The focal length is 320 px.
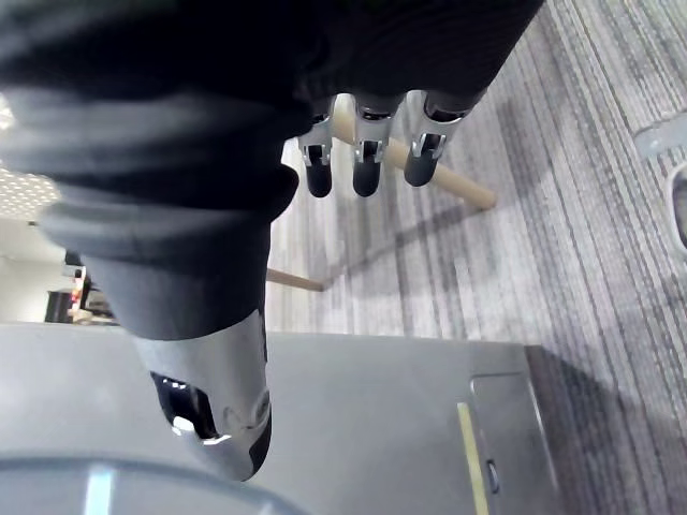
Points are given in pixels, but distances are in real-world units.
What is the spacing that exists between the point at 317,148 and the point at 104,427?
6.26 inches

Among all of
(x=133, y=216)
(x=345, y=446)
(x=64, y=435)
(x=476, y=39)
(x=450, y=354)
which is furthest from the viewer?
(x=450, y=354)

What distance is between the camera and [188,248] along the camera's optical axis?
0.137ft

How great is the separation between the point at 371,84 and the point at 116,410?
0.173 metres

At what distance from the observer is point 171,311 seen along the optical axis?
1.79 inches

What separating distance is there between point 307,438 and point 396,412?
7.5cm

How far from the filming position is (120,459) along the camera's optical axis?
0.477 ft

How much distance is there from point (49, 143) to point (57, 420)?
15.4 centimetres

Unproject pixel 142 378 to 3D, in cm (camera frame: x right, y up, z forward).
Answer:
(-9.8, -5.5, 16.3)

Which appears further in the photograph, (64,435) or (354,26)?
(64,435)

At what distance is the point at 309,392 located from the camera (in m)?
0.207

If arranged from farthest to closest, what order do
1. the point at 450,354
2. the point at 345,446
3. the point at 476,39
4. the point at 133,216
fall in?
the point at 450,354 → the point at 345,446 → the point at 476,39 → the point at 133,216

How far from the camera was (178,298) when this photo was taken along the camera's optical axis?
45 millimetres

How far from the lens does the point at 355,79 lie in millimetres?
68

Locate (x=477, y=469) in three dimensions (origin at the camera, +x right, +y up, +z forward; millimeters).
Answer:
(115, -164, 263)

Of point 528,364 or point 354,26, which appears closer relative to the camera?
point 354,26

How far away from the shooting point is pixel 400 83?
0.241 feet

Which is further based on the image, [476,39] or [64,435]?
[64,435]

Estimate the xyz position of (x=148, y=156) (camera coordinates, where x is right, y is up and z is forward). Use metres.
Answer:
(-0.022, 0.013, 0.038)

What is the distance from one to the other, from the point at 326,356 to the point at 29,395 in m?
0.154

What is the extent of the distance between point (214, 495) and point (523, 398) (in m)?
0.298

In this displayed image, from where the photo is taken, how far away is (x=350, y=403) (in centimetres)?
22.0

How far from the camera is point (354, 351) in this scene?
0.783 feet
